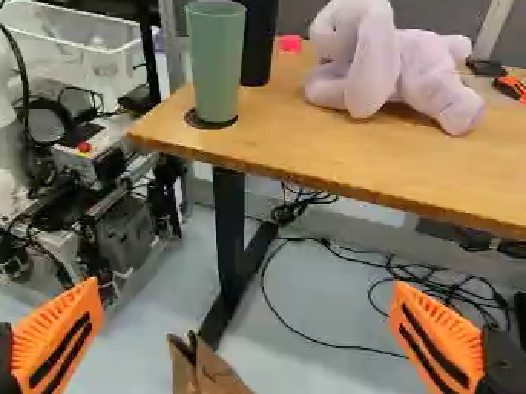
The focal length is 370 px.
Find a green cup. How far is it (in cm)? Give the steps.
Location: (213, 54)
Edge pixels: (190, 64), (241, 64)
Size in pixels = 241 − 190 = 51 px
Real size ≈ 7.6 cm
Depth = focal length × real size ÷ size in pixels = 370 × 7.6 ÷ 51 = 55.1 cm
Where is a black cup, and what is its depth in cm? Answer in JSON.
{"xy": [258, 32], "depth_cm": 64.8}
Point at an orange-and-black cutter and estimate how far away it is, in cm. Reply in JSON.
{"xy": [519, 92], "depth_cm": 69.8}
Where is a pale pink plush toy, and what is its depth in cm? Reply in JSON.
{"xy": [394, 63], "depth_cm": 56.0}
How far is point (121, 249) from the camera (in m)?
1.08
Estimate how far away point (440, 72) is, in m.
0.57
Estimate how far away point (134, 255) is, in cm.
114.9
